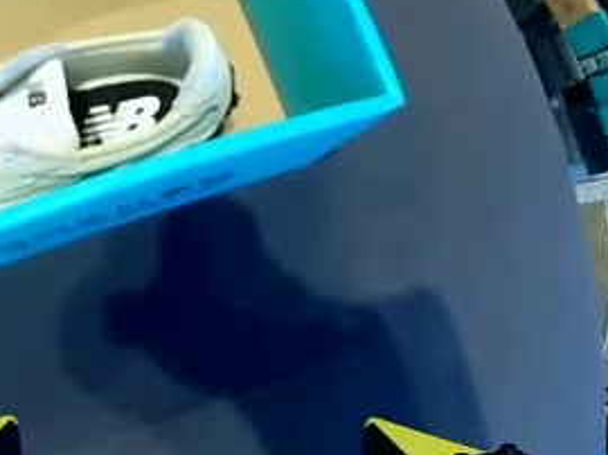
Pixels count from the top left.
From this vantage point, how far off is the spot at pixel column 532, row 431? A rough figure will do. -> 44 cm
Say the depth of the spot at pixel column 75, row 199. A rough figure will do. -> 18 cm
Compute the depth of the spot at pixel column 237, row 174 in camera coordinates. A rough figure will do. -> 28 cm
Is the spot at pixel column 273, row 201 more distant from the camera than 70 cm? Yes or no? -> No
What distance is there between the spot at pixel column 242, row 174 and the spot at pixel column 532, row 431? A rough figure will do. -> 41 cm
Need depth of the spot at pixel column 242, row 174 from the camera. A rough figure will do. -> 28 cm
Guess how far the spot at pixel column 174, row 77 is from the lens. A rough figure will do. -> 28 cm
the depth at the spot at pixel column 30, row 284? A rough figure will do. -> 29 cm
